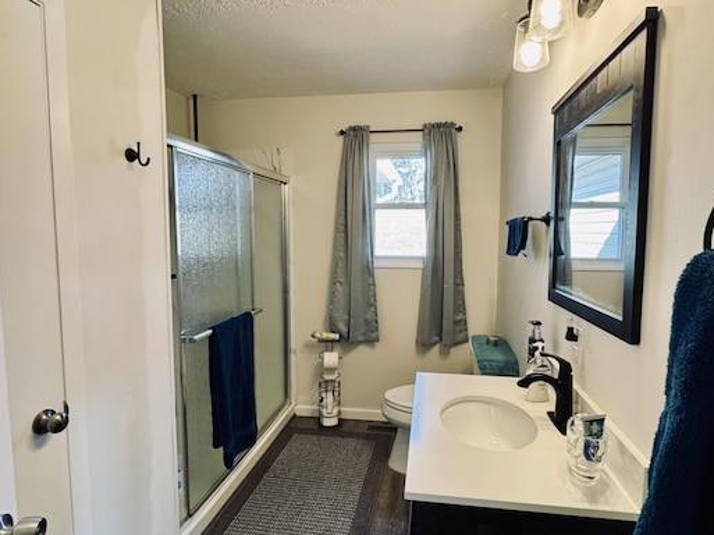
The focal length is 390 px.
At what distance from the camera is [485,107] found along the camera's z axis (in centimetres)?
265

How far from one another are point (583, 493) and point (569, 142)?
109 cm

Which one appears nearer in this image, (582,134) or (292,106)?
(582,134)

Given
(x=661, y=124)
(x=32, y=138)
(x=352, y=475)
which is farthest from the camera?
(x=352, y=475)

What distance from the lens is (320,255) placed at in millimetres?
2967

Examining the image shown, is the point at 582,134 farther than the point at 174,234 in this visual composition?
No

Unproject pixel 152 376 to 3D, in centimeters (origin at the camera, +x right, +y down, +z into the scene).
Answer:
(-76, 41, 152)

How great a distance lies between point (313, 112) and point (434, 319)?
5.70 ft

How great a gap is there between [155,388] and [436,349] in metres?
1.89

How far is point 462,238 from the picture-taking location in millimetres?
2747

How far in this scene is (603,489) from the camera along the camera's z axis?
0.93m

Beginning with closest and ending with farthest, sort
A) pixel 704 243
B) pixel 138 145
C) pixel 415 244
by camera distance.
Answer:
pixel 704 243, pixel 138 145, pixel 415 244

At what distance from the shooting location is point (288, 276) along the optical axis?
2995 mm

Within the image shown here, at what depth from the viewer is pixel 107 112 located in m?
1.30

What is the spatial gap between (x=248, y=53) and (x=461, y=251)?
179 cm

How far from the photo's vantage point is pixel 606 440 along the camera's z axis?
3.11ft

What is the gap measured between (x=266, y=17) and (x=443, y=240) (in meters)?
1.65

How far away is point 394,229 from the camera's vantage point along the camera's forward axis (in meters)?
2.88

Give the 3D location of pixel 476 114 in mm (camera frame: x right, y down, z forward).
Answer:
(835, -1055, 2670)

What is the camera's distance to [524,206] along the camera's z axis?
2.01 m

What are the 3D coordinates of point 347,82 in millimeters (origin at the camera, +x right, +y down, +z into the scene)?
(-57, -1224, 2605)

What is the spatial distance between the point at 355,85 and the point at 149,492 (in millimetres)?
2480

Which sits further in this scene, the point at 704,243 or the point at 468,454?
the point at 468,454
